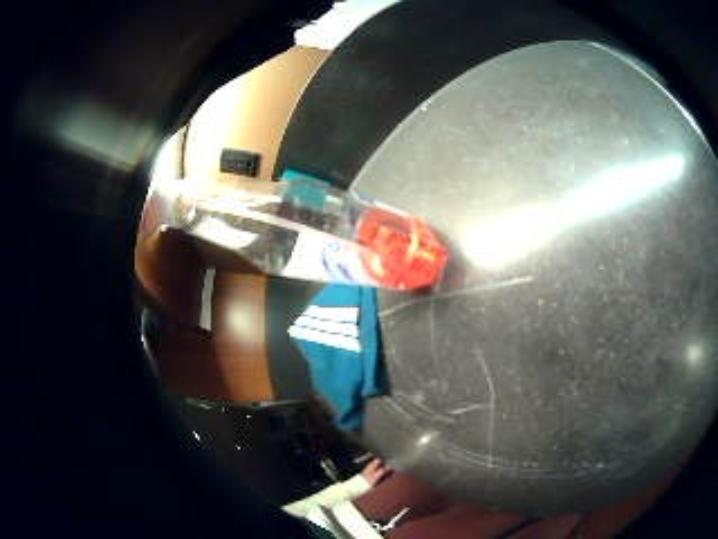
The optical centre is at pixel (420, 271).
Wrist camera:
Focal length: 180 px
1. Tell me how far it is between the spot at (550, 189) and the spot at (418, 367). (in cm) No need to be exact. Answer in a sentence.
The distance separating the spot at (550, 189) and the spot at (418, 367) is roughly 19 cm.
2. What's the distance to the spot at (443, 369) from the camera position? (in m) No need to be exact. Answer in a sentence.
Looking through the camera, the spot at (443, 369) is about 0.15 m away.
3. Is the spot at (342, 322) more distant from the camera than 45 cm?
nope
